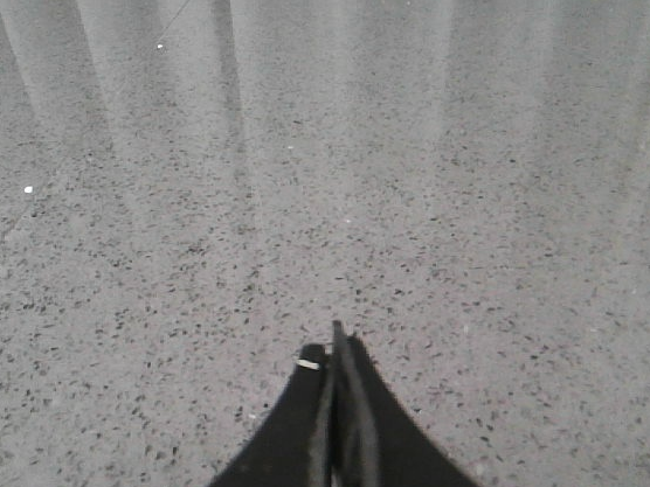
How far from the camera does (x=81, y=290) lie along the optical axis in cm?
21.8

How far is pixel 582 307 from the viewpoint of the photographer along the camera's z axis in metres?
0.205

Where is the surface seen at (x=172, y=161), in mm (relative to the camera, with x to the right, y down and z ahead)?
(-80, -43, 301)

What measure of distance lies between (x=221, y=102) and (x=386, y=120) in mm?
109

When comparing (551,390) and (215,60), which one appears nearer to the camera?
(551,390)

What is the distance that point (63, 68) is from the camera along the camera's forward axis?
425 mm

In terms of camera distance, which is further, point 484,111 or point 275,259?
point 484,111

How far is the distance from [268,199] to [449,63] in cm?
22.2

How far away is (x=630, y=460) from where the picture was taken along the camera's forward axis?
0.156 m

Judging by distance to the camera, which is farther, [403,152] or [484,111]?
[484,111]

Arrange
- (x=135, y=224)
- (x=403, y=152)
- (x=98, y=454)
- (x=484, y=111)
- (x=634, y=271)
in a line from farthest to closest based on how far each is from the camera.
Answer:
(x=484, y=111)
(x=403, y=152)
(x=135, y=224)
(x=634, y=271)
(x=98, y=454)

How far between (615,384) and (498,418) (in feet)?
0.130

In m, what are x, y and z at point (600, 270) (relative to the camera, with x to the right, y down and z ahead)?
(0.105, 0.010, 0.222)

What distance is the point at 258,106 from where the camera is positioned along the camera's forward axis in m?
0.361

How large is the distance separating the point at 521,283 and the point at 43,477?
0.549ft

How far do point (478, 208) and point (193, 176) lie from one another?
0.139m

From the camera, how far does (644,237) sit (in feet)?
0.785

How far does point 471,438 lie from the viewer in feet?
0.534

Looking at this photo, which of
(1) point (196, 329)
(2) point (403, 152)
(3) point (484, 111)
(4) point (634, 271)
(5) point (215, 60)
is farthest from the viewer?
(5) point (215, 60)

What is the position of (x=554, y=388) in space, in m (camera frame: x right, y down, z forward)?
(0.069, 0.044, 0.176)

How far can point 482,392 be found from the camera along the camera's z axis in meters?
0.175

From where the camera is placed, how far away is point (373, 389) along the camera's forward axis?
0.303 feet

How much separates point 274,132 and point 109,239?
122 millimetres
